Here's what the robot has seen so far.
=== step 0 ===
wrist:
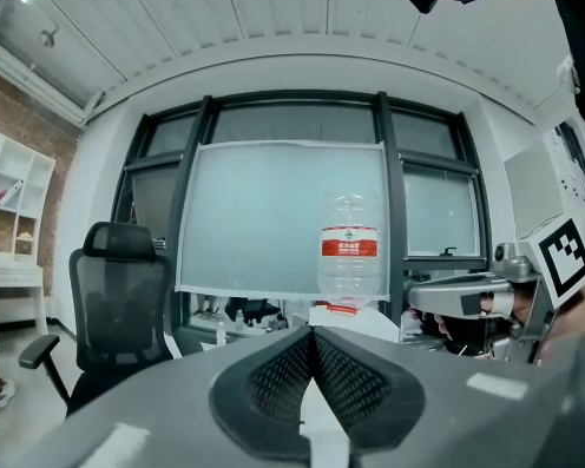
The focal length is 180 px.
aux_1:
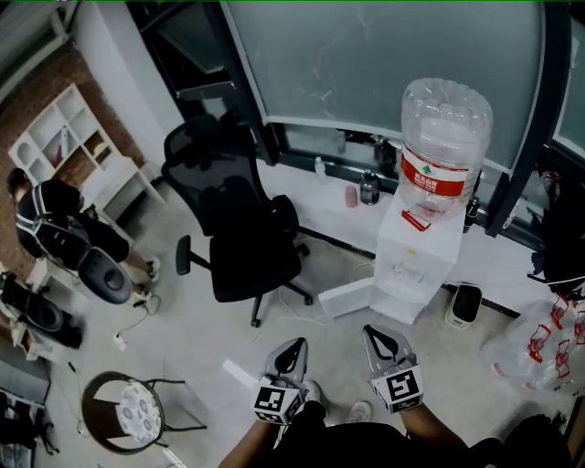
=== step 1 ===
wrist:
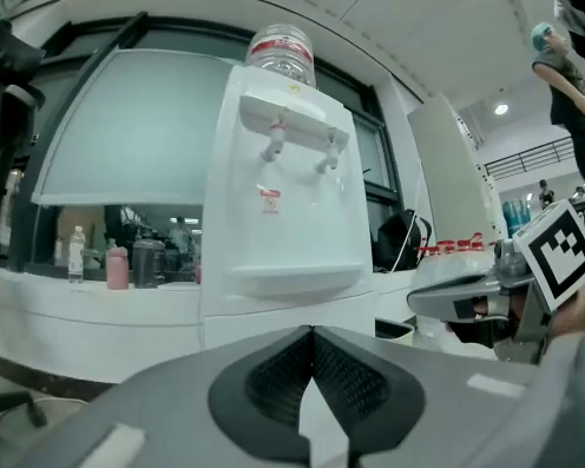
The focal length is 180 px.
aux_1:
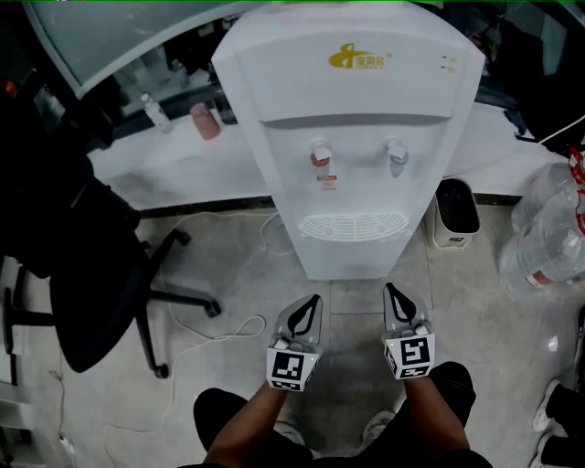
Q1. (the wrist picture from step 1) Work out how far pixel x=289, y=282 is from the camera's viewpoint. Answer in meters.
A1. I'd say 0.22 m.

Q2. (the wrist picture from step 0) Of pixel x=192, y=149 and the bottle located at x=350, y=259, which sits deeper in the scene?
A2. Pixel x=192, y=149 lies farther out.

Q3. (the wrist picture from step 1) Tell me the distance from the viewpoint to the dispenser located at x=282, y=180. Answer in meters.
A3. It's roughly 0.31 m from the lens.

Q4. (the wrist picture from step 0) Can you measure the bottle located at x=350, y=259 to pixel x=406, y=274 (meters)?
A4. About 0.86 m.

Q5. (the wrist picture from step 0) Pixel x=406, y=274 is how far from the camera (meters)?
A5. 1.10 m or so.

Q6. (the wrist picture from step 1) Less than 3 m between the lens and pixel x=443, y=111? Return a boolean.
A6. True

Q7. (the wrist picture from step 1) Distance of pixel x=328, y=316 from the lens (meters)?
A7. The camera is 0.26 m from pixel x=328, y=316.

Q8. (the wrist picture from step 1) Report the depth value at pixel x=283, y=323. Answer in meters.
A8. Around 0.23 m.

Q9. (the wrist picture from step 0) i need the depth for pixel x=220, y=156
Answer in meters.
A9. Roughly 1.40 m.

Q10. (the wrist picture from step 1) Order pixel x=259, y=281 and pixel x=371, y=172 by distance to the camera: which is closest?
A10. Pixel x=259, y=281, by the look of it.

